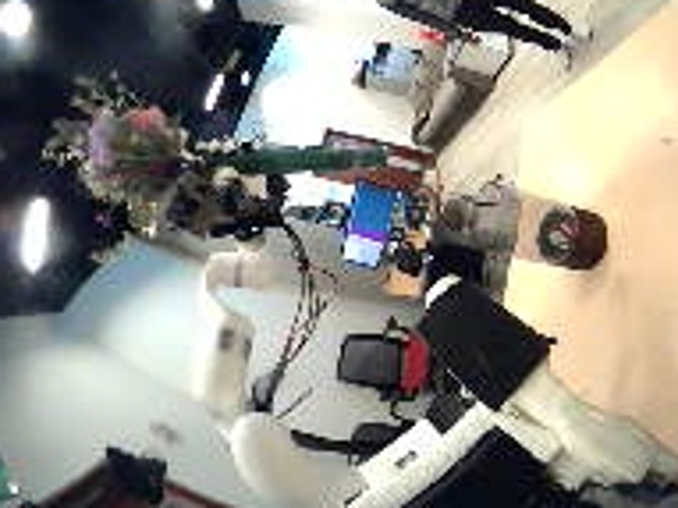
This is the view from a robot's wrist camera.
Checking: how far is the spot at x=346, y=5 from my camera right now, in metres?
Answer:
2.42
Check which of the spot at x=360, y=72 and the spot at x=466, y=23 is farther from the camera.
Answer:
spot at x=360, y=72
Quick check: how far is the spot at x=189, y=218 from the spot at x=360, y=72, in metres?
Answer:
4.43
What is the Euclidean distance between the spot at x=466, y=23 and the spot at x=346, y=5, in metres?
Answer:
2.25
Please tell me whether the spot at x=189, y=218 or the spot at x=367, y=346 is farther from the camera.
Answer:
spot at x=367, y=346
